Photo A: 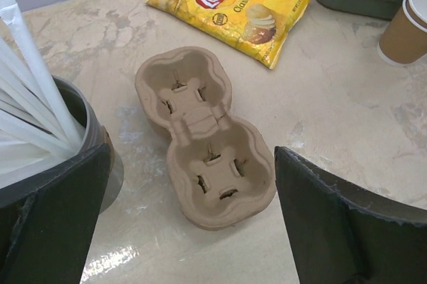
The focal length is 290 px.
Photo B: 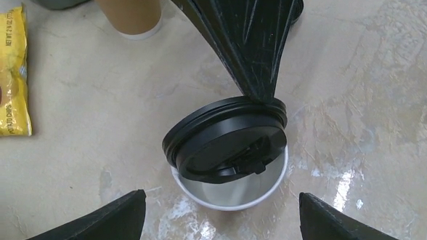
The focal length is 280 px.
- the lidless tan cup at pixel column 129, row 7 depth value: 31.9 centimeters
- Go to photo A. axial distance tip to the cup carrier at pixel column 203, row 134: 10.8 centimeters
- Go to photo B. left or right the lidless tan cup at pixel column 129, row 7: left
